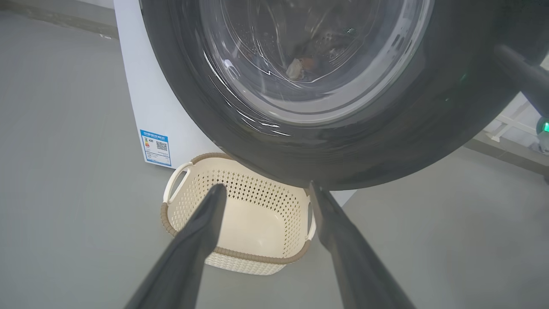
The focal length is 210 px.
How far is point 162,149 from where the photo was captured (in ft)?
1.632

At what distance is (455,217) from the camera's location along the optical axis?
2.431 ft

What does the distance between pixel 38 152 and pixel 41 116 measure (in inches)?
5.99

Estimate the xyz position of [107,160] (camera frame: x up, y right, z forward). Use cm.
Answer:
(-2.6, -42.8, 53.0)

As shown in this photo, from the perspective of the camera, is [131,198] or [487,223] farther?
[487,223]

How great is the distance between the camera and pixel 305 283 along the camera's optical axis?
444 mm

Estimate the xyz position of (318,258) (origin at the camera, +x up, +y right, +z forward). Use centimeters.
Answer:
(-25.4, 10.5, 49.3)

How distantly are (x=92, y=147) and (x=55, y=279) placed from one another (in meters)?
0.328

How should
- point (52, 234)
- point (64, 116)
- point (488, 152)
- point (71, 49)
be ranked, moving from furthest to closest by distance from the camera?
point (488, 152), point (71, 49), point (64, 116), point (52, 234)

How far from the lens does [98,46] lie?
89.4cm

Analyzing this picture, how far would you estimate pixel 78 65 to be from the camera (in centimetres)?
76.1

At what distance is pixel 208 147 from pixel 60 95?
58.3 cm

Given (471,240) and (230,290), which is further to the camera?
(471,240)

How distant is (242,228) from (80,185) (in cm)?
38.2

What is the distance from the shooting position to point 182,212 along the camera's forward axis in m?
0.437

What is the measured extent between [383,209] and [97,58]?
1224mm

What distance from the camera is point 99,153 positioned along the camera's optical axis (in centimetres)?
53.8

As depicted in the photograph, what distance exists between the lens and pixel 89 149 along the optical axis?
1.768ft

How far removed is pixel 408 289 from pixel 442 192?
51.8 cm

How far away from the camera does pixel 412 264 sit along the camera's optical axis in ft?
1.796

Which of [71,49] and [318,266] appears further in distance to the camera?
[71,49]

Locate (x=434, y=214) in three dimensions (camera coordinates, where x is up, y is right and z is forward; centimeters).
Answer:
(-22.3, 55.7, 71.8)

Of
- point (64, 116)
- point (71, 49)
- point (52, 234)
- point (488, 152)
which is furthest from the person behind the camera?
point (488, 152)
